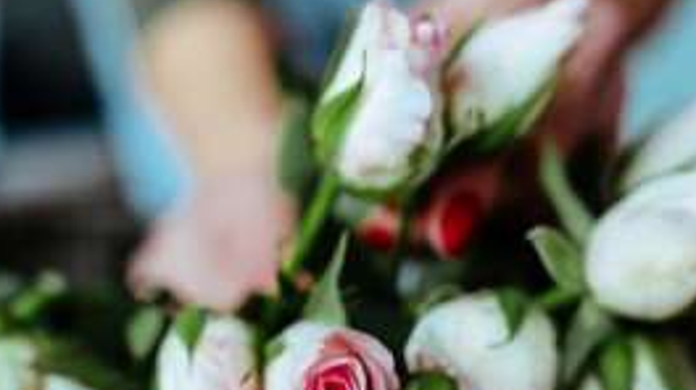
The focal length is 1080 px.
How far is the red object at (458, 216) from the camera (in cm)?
32.8
